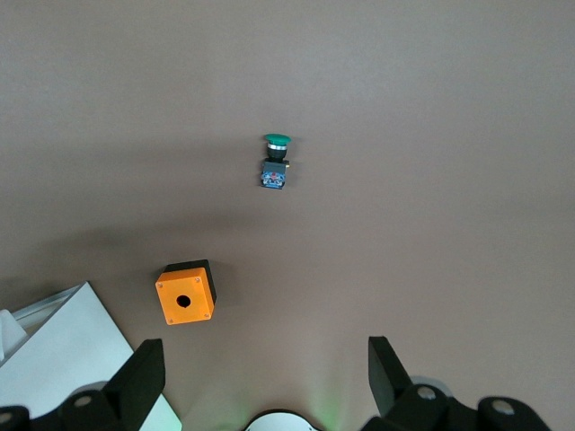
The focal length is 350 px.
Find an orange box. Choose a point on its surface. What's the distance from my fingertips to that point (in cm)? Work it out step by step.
Where the fingertips would meet: pixel (266, 343), depth ~ 16.4 cm
Orange box: pixel (184, 286), depth ~ 53.5 cm
Forward = object depth - fingertip depth = 53.5 - 16.4 = 37.1 cm
Right of the fingertips ~ -15.1 cm
Down from the fingertips ~ 4.8 cm
Total distance = sqrt(forward**2 + right**2 + down**2) = sqrt(37.1**2 + (-15.1)**2 + 4.8**2) = 40.3 cm
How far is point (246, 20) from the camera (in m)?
0.477
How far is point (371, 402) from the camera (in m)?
0.701
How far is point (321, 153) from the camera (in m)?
0.539
